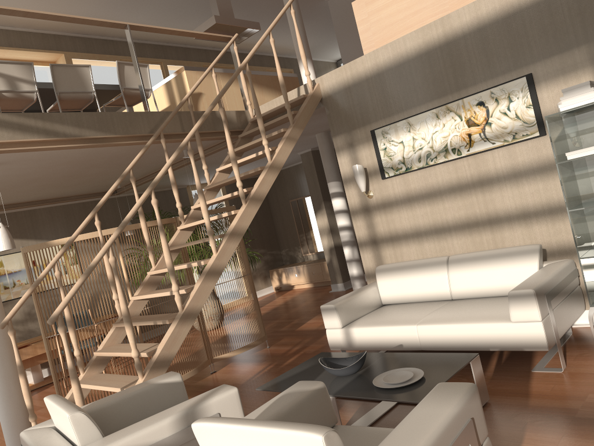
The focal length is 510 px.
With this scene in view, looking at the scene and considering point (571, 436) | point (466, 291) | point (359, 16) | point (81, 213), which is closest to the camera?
point (571, 436)

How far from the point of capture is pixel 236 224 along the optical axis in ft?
13.8

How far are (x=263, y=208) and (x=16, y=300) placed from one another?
5.02 m

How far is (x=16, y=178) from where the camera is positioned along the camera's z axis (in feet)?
18.4

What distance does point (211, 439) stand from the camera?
1.73 metres

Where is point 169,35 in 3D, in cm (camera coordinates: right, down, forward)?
(-232, -339, 932)

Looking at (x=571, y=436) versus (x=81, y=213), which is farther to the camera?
(x=81, y=213)

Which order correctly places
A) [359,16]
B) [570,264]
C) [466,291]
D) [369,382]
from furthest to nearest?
[359,16], [466,291], [570,264], [369,382]

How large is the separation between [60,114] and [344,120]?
2632 mm

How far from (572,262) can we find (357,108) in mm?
2394

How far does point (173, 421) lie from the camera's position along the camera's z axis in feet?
7.81

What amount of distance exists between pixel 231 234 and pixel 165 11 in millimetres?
5696

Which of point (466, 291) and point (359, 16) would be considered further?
point (359, 16)

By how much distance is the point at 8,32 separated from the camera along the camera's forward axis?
301 inches

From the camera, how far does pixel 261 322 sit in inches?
227

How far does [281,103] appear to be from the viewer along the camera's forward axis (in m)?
5.72

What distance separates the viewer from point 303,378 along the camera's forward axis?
3.39 metres

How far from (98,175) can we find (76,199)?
4.86 feet

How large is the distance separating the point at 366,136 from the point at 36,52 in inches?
225

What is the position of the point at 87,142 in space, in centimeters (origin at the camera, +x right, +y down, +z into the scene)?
(-188, -72, 460)

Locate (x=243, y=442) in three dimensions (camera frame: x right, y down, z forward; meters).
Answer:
(-0.17, 0.70, 1.64)

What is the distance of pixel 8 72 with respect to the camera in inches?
198

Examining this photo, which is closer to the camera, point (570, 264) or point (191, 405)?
point (191, 405)
